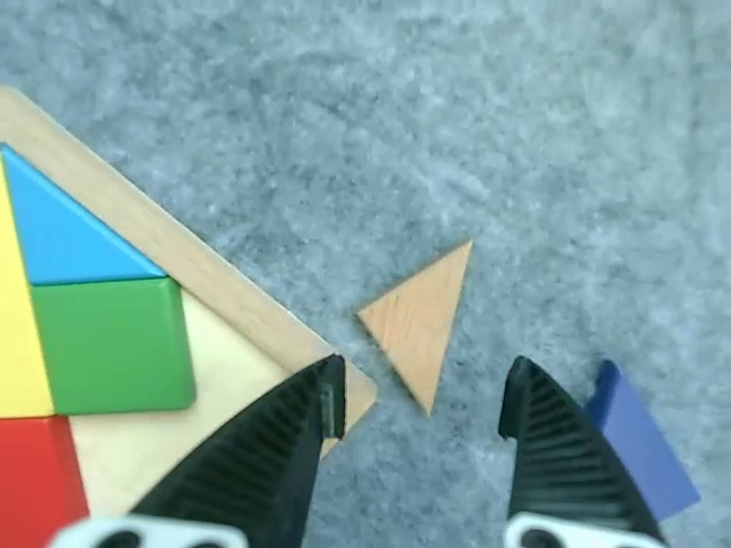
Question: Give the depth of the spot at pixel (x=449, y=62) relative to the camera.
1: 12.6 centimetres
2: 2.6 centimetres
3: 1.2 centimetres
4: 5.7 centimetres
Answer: 1

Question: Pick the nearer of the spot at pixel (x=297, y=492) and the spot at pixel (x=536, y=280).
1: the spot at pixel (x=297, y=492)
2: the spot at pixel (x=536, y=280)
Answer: 1

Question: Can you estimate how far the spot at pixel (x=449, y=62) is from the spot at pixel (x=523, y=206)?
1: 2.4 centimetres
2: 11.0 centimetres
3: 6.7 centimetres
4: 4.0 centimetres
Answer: 4

